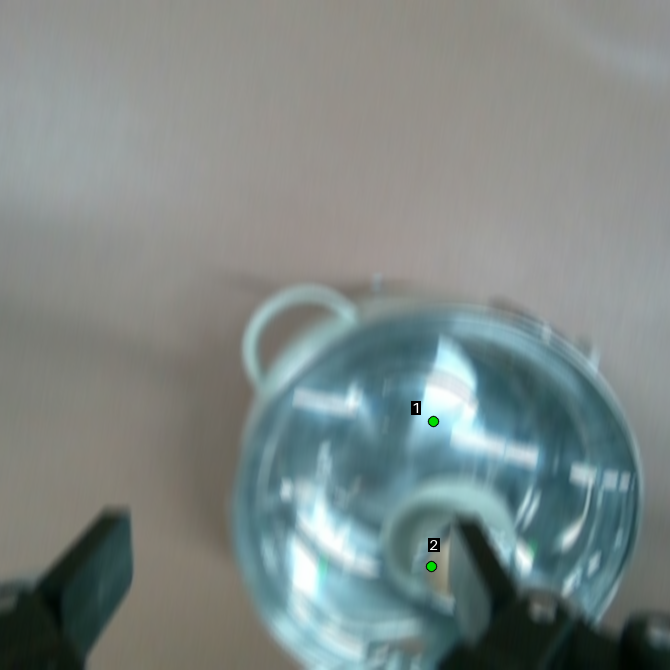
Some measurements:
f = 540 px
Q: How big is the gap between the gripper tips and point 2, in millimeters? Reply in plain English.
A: From the fingertips, the distance to point 2 comes to 111 mm.
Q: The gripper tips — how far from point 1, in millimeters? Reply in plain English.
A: Measured from the fingertips, point 1 is 263 mm away.
